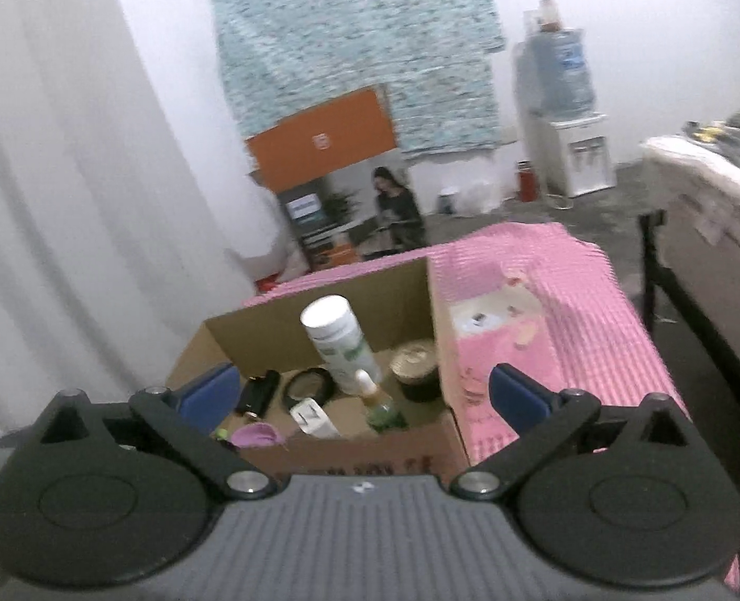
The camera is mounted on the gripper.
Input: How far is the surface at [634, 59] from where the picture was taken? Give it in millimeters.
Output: 1306 millimeters from the camera.
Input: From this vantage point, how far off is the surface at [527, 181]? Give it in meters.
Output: The depth is 1.640 meters.
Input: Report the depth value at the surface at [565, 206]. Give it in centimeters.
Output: 152.3 centimeters or so.
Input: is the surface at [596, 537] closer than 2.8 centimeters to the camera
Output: No
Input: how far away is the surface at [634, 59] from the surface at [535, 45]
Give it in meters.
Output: They're about 0.591 meters apart.
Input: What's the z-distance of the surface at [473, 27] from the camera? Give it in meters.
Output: About 1.390 meters.
